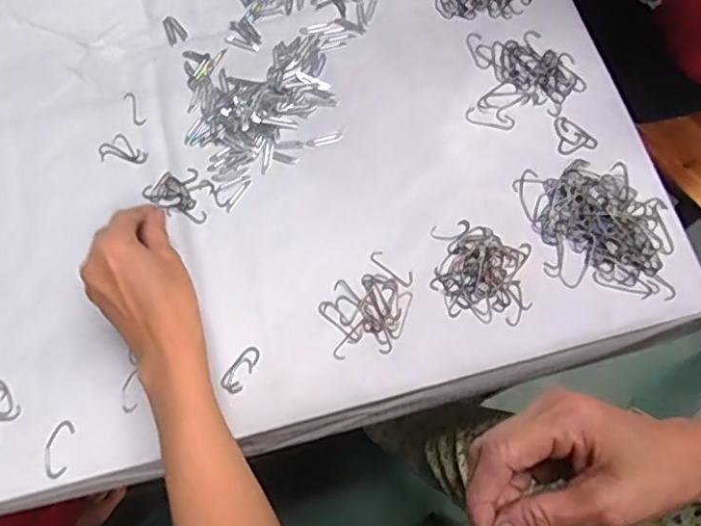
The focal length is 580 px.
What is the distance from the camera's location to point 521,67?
1.834ft

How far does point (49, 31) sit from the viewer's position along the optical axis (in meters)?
0.57

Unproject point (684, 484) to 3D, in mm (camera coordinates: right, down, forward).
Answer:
(156, 104, 275)

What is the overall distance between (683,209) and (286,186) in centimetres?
52.9

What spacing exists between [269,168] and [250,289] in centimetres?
11.5

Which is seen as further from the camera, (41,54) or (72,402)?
(41,54)

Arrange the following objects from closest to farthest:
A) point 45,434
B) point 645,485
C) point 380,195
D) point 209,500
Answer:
point 645,485, point 209,500, point 45,434, point 380,195

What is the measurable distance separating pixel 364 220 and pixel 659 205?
0.843 ft

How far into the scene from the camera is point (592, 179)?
51.6 centimetres

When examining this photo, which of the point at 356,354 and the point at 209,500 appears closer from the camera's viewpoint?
the point at 209,500

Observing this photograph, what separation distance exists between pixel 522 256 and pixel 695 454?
0.765 feet

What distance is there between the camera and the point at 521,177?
517 mm

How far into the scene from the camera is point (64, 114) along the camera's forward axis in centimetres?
54.3

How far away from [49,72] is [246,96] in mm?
196

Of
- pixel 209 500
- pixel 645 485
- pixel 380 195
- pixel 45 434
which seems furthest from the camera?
pixel 380 195

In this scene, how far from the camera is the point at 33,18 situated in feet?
1.89

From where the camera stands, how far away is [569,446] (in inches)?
10.63

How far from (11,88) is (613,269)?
0.58m

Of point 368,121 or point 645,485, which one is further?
point 368,121

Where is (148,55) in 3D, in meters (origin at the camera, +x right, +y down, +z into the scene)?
(-0.197, -0.202, 0.562)

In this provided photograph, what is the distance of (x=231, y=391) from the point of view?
0.46 m

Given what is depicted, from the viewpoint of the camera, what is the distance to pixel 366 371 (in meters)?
0.46

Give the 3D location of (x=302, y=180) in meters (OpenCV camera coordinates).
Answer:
(-0.043, -0.075, 0.525)
